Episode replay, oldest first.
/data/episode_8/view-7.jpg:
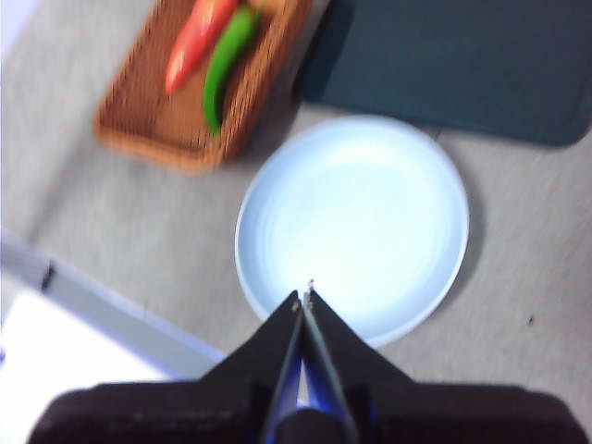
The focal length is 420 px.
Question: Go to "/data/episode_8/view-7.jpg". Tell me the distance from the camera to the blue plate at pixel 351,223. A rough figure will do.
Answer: Roughly 37 cm

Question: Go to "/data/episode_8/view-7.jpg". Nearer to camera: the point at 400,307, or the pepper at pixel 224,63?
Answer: The point at 400,307

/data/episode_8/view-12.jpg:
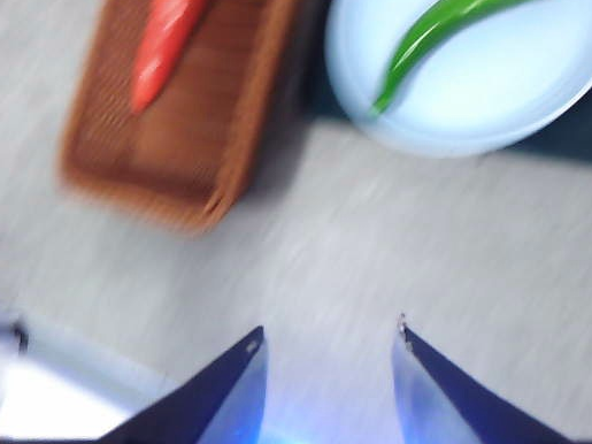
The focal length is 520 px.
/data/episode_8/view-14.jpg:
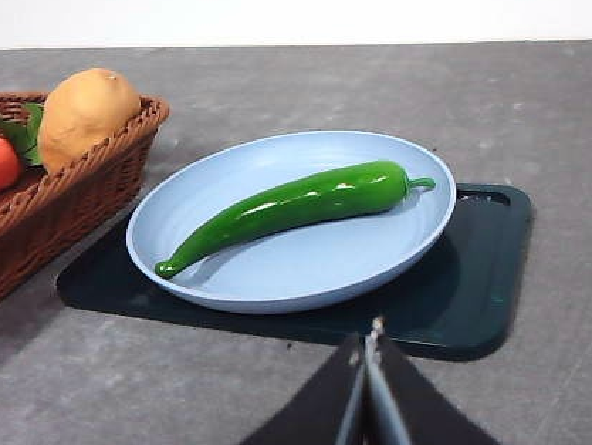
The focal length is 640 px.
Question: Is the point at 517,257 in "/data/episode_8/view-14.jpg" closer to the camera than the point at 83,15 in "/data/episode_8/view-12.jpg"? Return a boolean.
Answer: True

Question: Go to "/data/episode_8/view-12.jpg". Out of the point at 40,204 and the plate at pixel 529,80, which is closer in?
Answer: The plate at pixel 529,80

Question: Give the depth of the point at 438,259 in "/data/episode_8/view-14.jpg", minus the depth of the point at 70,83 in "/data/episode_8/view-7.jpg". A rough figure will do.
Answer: -25 cm

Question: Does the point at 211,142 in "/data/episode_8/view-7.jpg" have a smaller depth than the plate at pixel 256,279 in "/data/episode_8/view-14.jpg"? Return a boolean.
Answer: False

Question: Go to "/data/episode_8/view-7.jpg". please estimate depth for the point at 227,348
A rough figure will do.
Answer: Roughly 38 cm

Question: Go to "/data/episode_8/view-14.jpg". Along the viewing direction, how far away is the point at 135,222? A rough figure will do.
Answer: Roughly 40 cm

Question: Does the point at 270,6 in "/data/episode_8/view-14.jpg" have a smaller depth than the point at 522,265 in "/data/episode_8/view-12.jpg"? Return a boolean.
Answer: False

